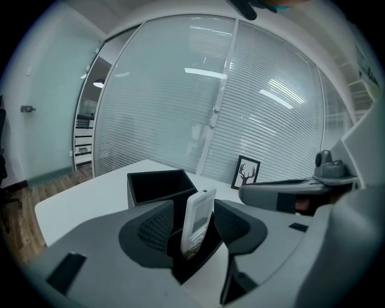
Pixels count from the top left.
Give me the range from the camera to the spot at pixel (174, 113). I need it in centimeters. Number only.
55.2
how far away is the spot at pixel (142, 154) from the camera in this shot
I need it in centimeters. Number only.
62.2
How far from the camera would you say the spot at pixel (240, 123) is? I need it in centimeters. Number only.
52.0
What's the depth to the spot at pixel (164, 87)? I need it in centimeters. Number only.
52.7
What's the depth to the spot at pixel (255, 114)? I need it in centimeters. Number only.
49.9
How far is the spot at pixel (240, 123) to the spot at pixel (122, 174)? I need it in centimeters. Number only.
70.4
